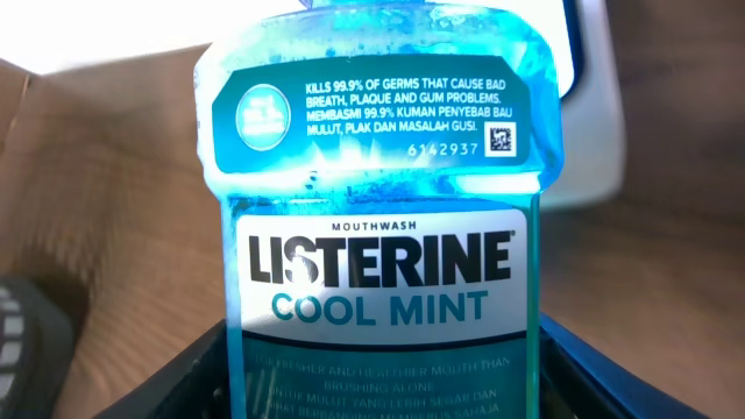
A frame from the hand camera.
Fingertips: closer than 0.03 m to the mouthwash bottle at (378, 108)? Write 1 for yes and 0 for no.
0

